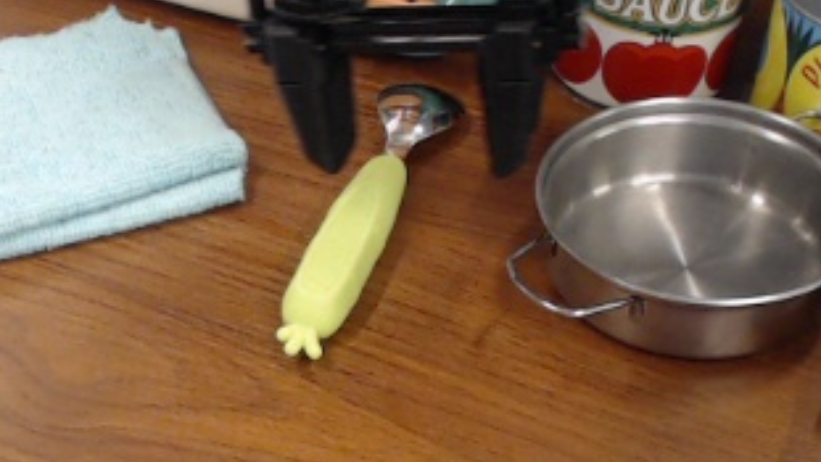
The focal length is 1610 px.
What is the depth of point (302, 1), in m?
0.471
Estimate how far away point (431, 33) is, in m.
0.464
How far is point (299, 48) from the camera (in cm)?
47.0
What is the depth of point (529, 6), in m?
0.449
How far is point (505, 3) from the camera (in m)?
0.451
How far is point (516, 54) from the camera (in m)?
0.450
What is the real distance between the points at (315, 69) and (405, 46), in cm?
2.7
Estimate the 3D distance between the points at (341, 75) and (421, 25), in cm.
4.0
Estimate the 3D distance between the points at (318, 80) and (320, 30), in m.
0.015
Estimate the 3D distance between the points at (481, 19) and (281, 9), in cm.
6.0
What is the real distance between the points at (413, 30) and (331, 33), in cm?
2.5
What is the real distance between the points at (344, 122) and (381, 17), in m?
0.043
